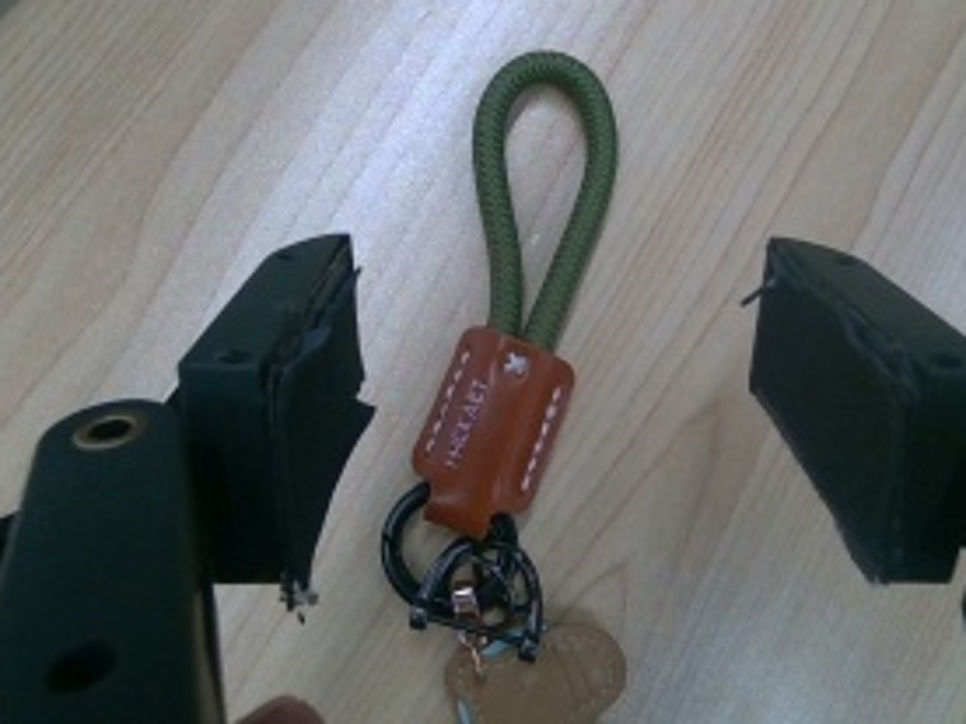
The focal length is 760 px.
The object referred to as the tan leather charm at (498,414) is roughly 1.5 inches long.
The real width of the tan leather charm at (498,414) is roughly 1.0 inches.
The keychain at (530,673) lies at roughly 5.9 inches from the camera.
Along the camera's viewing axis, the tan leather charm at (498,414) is 6.0 inches out.
